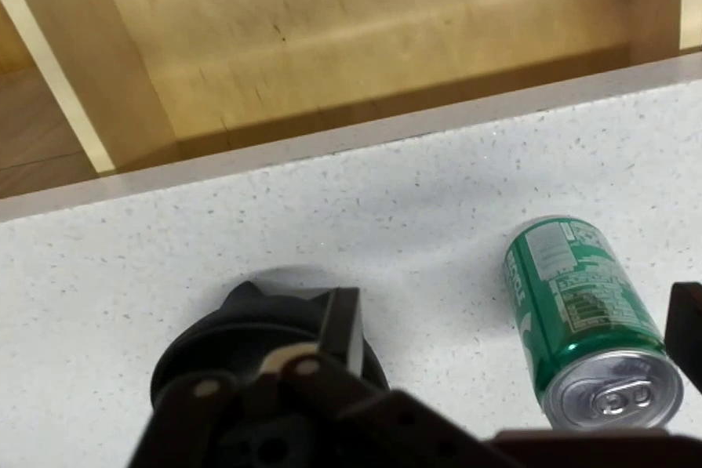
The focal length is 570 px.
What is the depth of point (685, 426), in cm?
38.4
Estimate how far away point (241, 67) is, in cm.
41.3
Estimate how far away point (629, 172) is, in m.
0.285
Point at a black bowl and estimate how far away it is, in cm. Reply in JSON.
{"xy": [234, 338], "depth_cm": 27.2}
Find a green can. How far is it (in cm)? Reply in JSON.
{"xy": [586, 299], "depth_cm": 23.5}
